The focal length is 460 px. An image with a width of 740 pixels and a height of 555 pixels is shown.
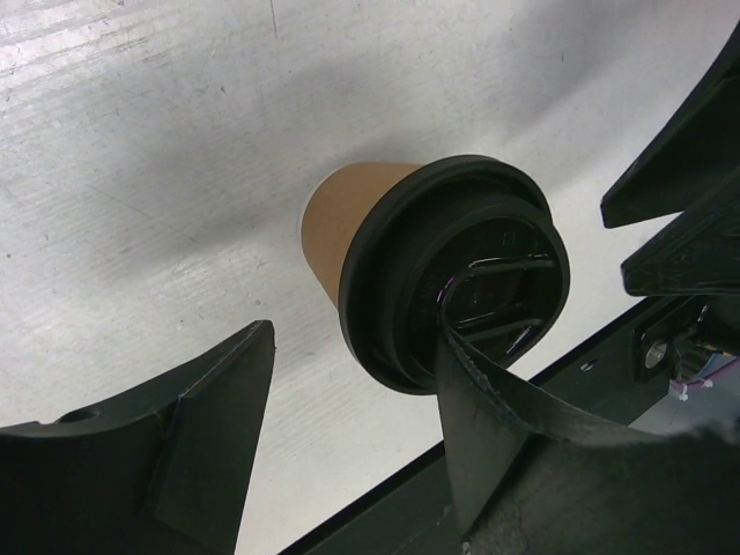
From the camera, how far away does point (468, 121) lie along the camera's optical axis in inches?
9.81

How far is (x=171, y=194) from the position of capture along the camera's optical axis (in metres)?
0.195

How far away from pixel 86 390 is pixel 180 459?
0.528ft

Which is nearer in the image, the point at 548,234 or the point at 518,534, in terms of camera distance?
the point at 518,534

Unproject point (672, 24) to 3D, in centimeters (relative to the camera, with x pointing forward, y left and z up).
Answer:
(29.2, -19.8, 16.7)

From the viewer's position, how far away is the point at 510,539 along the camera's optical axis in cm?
7.2

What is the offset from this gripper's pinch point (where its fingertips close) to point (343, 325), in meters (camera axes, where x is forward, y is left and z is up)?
(-0.005, 0.003, 0.004)

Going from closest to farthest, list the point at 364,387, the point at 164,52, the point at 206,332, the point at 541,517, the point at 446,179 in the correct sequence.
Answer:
1. the point at 541,517
2. the point at 446,179
3. the point at 164,52
4. the point at 206,332
5. the point at 364,387

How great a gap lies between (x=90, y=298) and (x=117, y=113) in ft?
0.258

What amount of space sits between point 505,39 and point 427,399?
22.5 centimetres

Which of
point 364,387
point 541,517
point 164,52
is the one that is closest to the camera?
point 541,517

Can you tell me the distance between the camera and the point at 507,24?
0.781ft

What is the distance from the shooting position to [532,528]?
6.5 cm

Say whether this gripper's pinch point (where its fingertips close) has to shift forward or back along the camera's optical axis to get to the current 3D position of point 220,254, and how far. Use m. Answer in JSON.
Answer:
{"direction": "forward", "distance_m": 0.064}

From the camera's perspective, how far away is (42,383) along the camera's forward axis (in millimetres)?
198

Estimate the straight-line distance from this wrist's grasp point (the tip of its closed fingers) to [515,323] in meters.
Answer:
0.059

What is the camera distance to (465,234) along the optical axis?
0.139 meters

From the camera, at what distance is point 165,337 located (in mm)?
216

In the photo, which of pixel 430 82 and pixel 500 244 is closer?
pixel 500 244

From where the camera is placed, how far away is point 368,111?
0.221 metres

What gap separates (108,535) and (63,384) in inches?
6.75

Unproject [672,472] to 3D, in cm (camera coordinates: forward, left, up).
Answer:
(3.7, -2.5, -1.6)

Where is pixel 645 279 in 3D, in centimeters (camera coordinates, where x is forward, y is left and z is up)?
(16.4, -10.1, 0.1)

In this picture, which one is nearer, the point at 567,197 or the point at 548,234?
the point at 548,234

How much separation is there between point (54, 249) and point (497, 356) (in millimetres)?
180

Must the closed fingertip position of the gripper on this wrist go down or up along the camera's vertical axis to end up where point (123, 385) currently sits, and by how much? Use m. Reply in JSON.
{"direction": "down", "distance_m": 0.032}

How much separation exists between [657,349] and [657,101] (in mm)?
230
